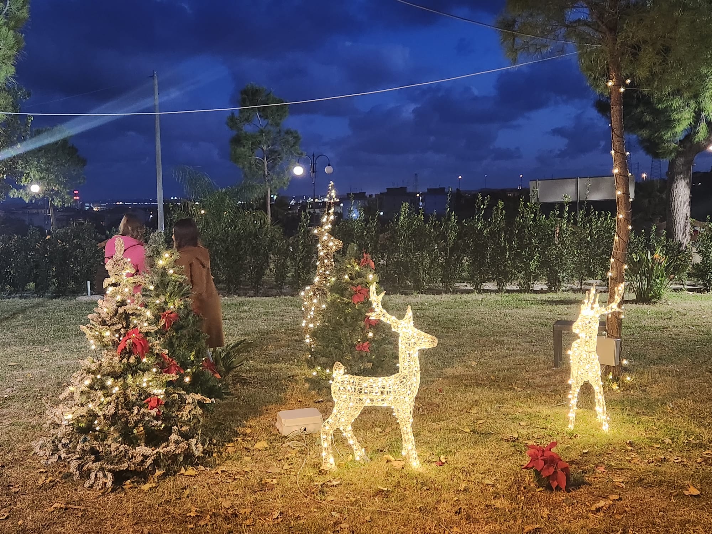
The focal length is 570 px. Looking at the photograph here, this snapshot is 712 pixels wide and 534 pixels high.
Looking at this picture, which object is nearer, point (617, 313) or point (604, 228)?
point (617, 313)

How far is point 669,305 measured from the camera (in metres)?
11.2

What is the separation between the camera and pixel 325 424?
389cm

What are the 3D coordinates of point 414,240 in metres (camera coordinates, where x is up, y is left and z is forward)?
(0.64, -1.40, 13.79)

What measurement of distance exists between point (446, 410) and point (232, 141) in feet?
61.9

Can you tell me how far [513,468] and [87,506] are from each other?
2.78 m

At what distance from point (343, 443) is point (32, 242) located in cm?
1221

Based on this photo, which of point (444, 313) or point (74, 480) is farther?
point (444, 313)

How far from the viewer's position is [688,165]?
16.3m

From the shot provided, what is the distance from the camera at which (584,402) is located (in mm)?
5418

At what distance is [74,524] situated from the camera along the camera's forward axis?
3328mm

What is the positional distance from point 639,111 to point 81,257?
48.7 ft

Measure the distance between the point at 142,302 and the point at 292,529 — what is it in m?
2.13

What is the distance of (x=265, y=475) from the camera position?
3.94 m

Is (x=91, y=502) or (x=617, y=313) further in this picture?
(x=617, y=313)

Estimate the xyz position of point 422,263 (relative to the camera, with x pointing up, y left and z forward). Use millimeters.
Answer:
(89, -1581, 13734)

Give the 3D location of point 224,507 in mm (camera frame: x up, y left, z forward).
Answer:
(-1465, 800, 3490)

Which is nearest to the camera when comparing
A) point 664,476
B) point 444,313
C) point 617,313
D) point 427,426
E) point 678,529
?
point 678,529

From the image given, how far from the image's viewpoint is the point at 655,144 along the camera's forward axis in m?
16.2

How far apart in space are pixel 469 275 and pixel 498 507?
1081cm

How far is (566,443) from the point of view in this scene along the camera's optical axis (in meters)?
4.42

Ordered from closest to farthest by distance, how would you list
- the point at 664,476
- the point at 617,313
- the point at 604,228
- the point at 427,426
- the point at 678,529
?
the point at 678,529 < the point at 664,476 < the point at 427,426 < the point at 617,313 < the point at 604,228

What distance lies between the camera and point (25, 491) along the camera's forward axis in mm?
3760
